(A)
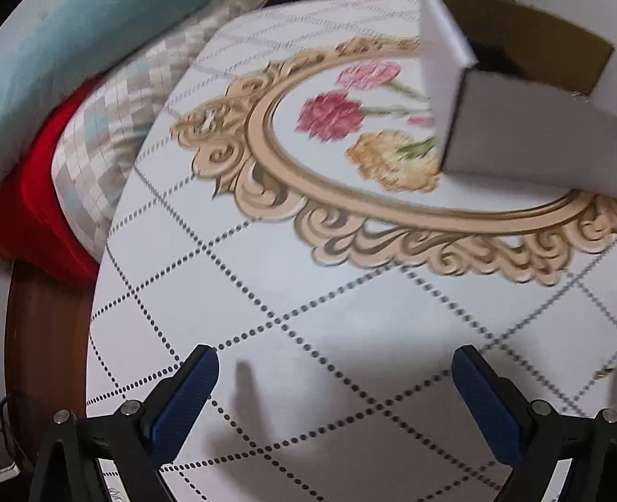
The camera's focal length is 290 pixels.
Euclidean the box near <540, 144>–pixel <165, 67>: 15 in
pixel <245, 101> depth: 8 in
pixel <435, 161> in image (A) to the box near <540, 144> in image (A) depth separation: 2 in
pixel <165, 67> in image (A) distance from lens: 10 in
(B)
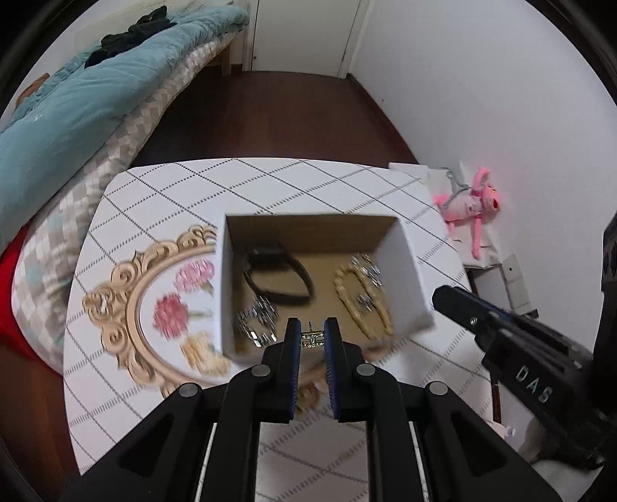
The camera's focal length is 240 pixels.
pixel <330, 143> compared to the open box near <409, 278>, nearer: the open box near <409, 278>
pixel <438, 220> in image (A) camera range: 5 in
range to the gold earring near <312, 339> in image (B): 5 in
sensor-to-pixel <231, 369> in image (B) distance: 8 in
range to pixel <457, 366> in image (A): 4 in
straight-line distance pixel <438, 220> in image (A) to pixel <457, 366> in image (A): 3 in
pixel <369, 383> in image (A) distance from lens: 5 in
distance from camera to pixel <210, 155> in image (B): 36 in
